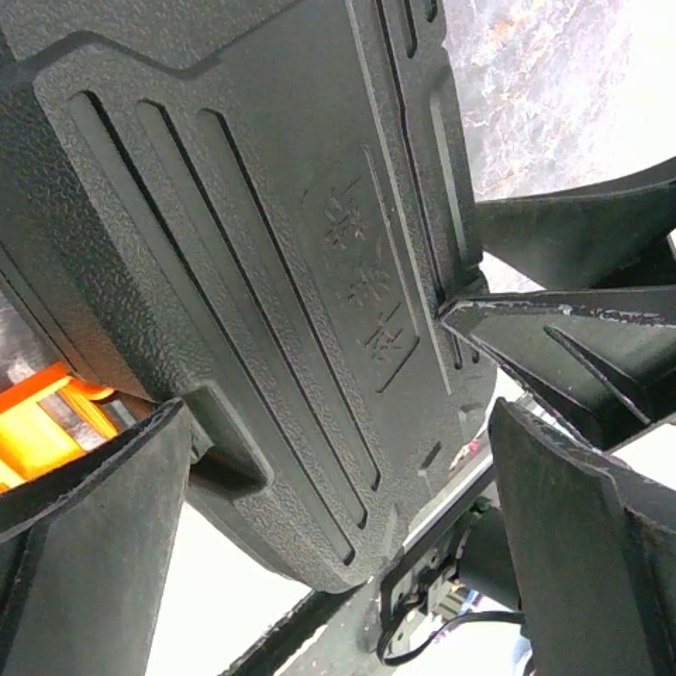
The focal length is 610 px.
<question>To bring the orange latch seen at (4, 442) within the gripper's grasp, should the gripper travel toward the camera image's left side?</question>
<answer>Yes.</answer>
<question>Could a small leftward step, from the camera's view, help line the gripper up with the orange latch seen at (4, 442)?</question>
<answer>Yes.</answer>
